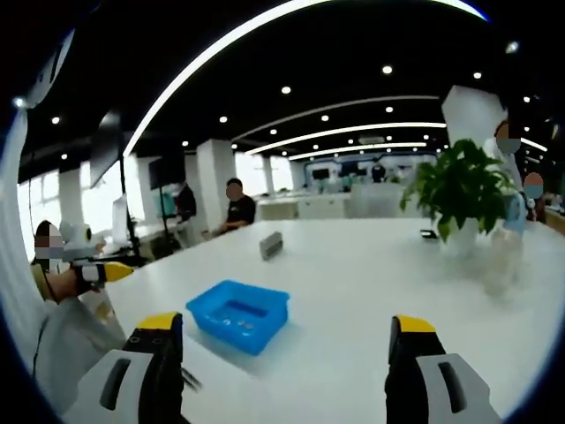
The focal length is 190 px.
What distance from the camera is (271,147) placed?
5073 millimetres

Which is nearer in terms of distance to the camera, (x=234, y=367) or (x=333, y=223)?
(x=234, y=367)

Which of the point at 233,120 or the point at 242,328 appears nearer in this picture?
the point at 242,328

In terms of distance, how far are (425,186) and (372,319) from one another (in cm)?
41.3

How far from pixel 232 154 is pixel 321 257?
431.5 cm

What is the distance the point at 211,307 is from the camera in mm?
347

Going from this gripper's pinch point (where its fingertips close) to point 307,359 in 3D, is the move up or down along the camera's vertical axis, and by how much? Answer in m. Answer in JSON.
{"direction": "down", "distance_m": 0.130}

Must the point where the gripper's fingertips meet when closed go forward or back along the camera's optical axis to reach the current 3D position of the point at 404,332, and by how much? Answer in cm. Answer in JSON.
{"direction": "back", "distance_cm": 5.6}

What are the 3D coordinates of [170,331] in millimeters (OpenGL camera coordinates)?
(-56, -52, -68)

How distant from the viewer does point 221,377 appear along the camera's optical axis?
0.19 meters

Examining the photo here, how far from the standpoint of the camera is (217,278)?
52.2 cm

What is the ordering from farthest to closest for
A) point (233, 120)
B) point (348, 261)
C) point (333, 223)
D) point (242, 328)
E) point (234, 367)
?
1. point (233, 120)
2. point (333, 223)
3. point (348, 261)
4. point (242, 328)
5. point (234, 367)

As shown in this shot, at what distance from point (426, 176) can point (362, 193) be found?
46.03 inches

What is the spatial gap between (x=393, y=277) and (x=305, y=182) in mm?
5278

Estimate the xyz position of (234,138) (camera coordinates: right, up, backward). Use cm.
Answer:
(-123.1, 214.1, -409.8)

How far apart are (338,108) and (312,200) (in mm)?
2304

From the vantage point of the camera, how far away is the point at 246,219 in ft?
7.57

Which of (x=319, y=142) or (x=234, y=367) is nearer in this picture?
(x=234, y=367)

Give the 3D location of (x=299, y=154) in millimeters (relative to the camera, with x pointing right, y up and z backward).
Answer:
(441, 2135, -5268)

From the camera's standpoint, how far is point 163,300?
39.8 cm

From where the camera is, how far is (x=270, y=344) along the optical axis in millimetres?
257

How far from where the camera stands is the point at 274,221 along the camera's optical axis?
1.35 meters

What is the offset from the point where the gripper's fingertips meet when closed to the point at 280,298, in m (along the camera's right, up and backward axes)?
(-0.012, -0.067, -0.194)

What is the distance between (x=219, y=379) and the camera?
18.5 cm

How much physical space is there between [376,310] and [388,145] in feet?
18.23

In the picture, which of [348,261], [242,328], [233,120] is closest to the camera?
[242,328]

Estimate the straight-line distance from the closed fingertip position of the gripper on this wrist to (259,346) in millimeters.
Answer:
169
